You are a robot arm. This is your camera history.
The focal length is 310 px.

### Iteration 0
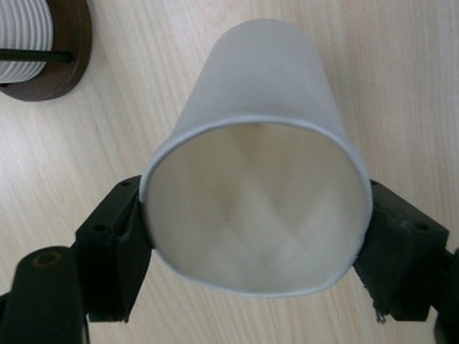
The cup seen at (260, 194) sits 12.1 centimeters from the camera.
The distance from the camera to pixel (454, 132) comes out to 17.7 centimeters.
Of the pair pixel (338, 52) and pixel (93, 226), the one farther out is pixel (338, 52).
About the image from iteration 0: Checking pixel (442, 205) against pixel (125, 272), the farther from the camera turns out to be pixel (442, 205).

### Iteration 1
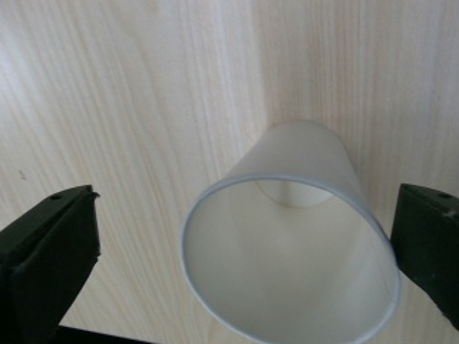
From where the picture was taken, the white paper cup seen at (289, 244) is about 16.0 centimeters away.
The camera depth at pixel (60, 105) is 20.8 centimeters.
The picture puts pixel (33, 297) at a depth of 6.1 centimeters.
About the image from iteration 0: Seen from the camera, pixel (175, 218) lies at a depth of 9.3 centimeters.
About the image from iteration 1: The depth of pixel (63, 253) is 7.1 centimeters.

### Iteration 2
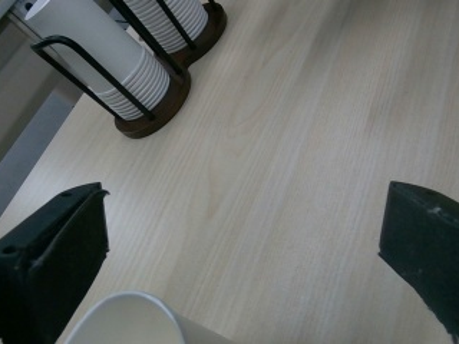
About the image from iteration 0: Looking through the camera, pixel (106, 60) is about 21.2 centimeters away.
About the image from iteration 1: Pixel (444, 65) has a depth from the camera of 14.3 centimeters.
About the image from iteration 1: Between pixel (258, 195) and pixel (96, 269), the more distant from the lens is pixel (96, 269).
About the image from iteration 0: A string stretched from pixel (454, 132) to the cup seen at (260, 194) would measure 13.1 centimeters.
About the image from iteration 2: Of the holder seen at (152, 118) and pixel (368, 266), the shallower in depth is pixel (368, 266).
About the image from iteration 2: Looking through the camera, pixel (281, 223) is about 20.7 centimeters away.
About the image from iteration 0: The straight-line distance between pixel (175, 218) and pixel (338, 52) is 14.1 centimeters.
